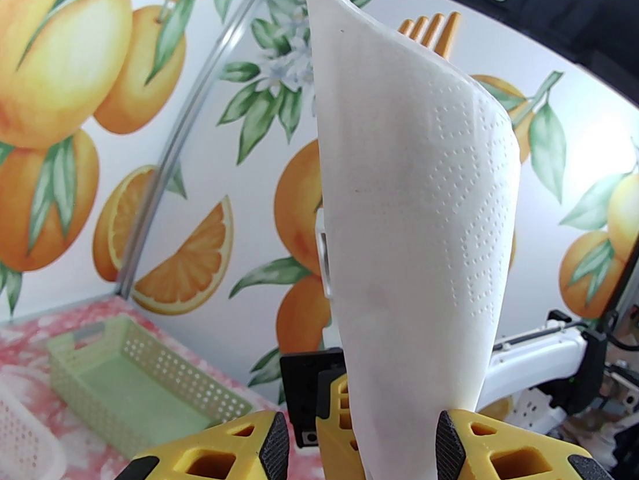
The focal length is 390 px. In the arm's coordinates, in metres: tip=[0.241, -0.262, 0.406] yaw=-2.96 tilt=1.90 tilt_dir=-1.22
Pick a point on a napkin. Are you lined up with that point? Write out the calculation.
Napkin: pixel (420, 155)
Where the gripper would land, going straight down: (339, 415)
Offset right in the picture ~ -0.011 m (as if seen from straight overhead; perspective puts the point's pixel right of the landing spot)
Offset up in the picture ~ -0.001 m
Picture right, in the arm's axes = (cos(yaw), sin(yaw)) = (cos(-2.96), sin(-2.96)) = (-0.984, -0.181)
Picture up, in the arm's axes = (-sin(yaw), cos(yaw)) = (0.181, -0.984)
Move = offset right * picture right + offset up * picture up = -0.011 * (-0.984, -0.181) + (-0.001) * (0.181, -0.984) = (0.011, 0.003) m
Goal = tip + move = (0.241, -0.262) + (0.011, 0.003) = (0.252, -0.259) m
Length of the move = sqrt(0.011**2 + 0.003**2) = 0.011 m
Lined up (within 0.02 m)? 0.011 < 0.02, so yes
